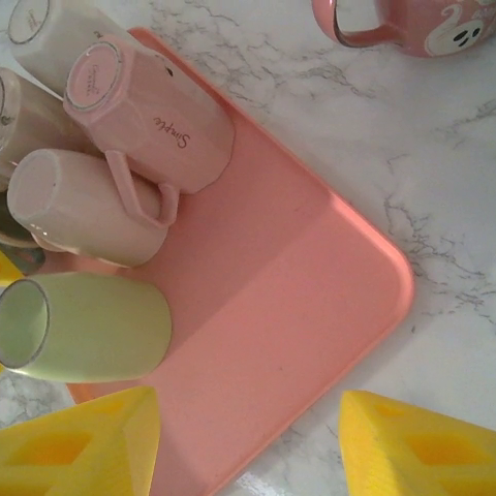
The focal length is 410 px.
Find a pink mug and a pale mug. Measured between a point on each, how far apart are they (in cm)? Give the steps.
Pink mug: at (158, 128), depth ≈ 26.5 cm
Pale mug: at (64, 198), depth ≈ 26.6 cm
Difference in the image plane ≈ 7.7 cm
Depth difference = 26.6 − 26.5 = 0.1 cm
Distance = √(difference in the image plane² + depth difference²) = √(7.7² + 0.1²) = 7.7 cm
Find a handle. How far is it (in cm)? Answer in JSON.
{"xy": [385, 33], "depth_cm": 25.5}
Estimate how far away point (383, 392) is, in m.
0.25
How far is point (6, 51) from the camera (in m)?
0.52
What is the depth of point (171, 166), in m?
0.30
